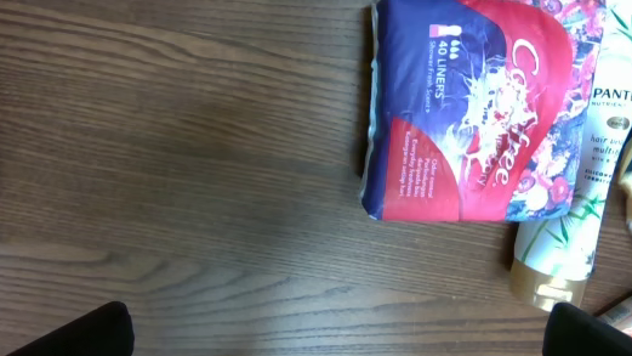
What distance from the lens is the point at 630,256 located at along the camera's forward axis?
300 mm

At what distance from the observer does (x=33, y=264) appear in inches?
11.78

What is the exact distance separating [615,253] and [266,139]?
0.286m

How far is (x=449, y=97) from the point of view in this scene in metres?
0.213

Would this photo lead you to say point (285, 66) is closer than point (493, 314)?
Yes

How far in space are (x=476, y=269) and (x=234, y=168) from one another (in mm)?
200

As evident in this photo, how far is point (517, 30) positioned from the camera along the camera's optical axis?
0.670 ft

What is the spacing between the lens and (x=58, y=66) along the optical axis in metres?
0.266

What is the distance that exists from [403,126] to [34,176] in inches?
10.11

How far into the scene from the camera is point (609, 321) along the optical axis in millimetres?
299

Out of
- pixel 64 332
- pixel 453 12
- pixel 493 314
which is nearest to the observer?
pixel 64 332

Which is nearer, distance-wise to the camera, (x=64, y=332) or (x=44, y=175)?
(x=64, y=332)

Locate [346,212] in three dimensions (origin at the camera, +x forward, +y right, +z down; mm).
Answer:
(290, 23, 25)

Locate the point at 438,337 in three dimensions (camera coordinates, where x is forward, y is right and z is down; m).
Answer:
(0.316, 0.101, 0.131)

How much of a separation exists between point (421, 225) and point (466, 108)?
108mm

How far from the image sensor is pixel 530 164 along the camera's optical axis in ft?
0.722

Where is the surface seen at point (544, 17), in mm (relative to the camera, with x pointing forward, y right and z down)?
(205, 121, -85)

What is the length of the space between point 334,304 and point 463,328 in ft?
0.359

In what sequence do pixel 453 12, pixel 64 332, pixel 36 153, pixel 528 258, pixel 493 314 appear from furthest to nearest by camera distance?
pixel 493 314, pixel 36 153, pixel 528 258, pixel 453 12, pixel 64 332

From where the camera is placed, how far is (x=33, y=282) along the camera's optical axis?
0.303 metres

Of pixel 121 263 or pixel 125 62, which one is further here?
pixel 121 263

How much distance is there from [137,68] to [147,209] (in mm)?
98

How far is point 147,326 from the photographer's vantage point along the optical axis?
31.2 centimetres
